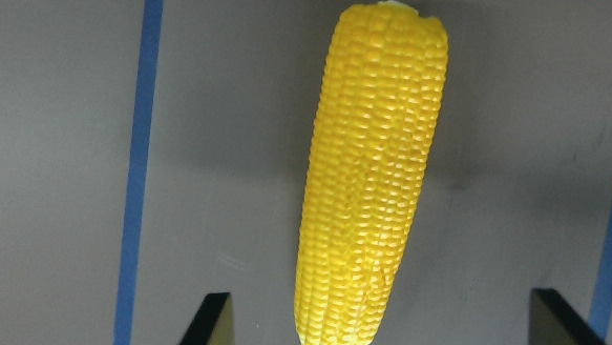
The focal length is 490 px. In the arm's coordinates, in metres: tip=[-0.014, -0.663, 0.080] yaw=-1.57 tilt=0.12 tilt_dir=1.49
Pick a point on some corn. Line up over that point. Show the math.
Corn: pixel (373, 211)
Going straight down, the gripper lands at: (381, 258)
Error right in the image ≈ -0.003 m
Error up in the image ≈ 0.020 m
Image right, in the arm's axes = (cos(yaw), sin(yaw)) = (cos(-1.57), sin(-1.57)) = (0.001, -1.000)
Image up, in the arm's axes = (-sin(yaw), cos(yaw)) = (1.000, 0.001)
Move = error right × image right + error up × image up = -0.003 × (0.001, -1.000) + 0.020 × (1.000, 0.001) = (0.020, 0.003) m
Goal = tip + move = (-0.014, -0.663) + (0.020, 0.003) = (0.006, -0.660) m
Length of the move = √(0.020² + 0.003²) = 0.02022 m
Lined up before the move (within 0.02 m)? 0.02022 ≥ 0.02, so no
